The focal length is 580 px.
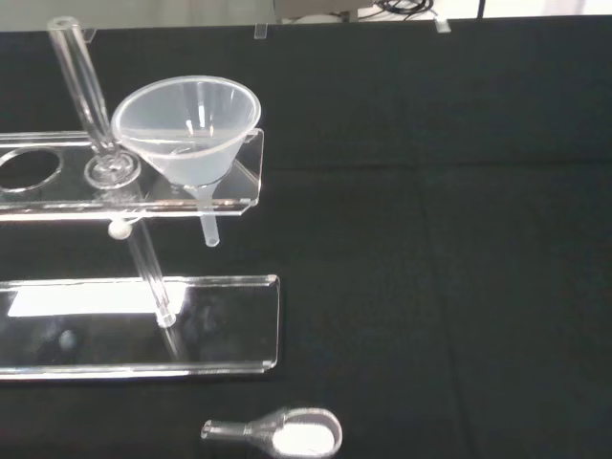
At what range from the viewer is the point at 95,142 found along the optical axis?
0.372 meters

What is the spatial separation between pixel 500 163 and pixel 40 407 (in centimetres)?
52.2

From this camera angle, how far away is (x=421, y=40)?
0.852m

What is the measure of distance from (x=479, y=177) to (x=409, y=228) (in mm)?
114

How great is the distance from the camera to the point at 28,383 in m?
0.487

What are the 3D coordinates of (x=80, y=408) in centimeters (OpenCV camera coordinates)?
(-18.2, 14.3, 47.1)

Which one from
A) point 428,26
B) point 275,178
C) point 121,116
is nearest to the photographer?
point 121,116

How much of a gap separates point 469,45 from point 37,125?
589 mm

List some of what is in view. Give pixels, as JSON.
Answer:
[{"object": "clear acrylic two-tier funnel stand", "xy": [230, 326]}]

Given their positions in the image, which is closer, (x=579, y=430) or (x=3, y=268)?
(x=579, y=430)

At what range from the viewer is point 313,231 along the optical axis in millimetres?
598

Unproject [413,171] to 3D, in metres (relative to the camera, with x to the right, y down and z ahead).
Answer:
(0.118, -0.067, 0.660)

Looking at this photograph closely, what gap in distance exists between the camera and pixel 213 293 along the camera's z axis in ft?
1.790

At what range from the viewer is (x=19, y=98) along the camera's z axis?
2.517 ft

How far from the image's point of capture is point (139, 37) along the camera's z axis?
0.869 meters

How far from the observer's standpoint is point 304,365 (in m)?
0.493

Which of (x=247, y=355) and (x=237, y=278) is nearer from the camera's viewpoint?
(x=247, y=355)

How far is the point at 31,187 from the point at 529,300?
42.0 cm
